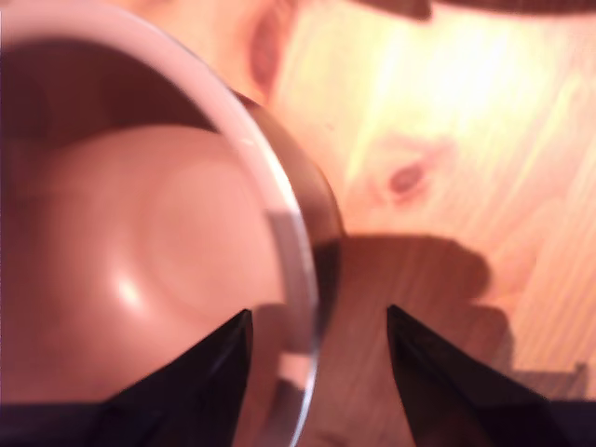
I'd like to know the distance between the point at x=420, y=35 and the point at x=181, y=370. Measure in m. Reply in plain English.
Roughly 0.16 meters.
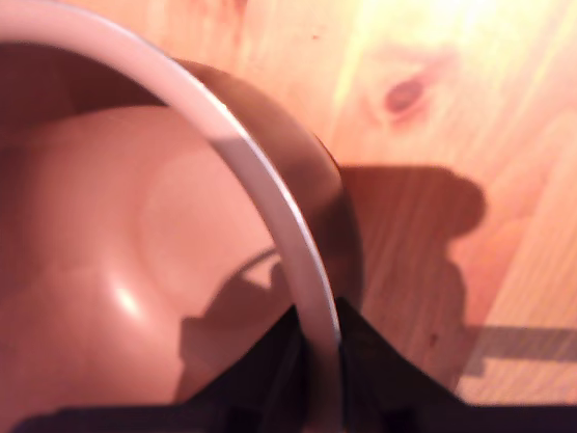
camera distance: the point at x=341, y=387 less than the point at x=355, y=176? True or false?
True.
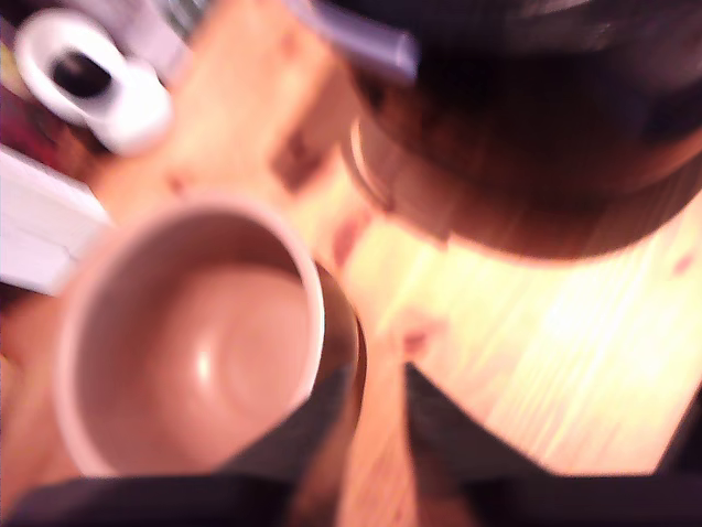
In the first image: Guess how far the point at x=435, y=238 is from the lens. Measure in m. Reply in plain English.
Somewhere near 0.19 meters.
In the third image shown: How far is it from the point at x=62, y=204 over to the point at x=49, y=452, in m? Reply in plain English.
approx 0.20 meters
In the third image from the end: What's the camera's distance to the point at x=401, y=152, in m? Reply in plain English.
The depth is 0.18 meters.
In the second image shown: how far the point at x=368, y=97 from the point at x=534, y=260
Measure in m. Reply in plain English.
I get 0.10 meters.
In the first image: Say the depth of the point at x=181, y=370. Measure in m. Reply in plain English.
About 0.09 meters from the camera.
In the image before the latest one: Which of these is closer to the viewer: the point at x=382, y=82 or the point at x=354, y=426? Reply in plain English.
I'd say the point at x=354, y=426.
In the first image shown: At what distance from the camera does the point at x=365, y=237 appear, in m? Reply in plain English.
Roughly 0.19 meters.
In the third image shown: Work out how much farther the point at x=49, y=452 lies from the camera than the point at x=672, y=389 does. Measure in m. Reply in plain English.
Around 0.15 meters, I think.
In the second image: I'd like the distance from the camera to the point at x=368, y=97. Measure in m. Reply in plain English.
Roughly 0.20 meters from the viewpoint.
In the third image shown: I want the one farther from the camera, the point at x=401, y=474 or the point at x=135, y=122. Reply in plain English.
Probably the point at x=135, y=122.
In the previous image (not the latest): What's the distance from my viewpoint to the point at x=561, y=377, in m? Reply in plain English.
Approximately 0.20 meters.
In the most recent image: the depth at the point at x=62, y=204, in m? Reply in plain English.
About 0.41 meters.
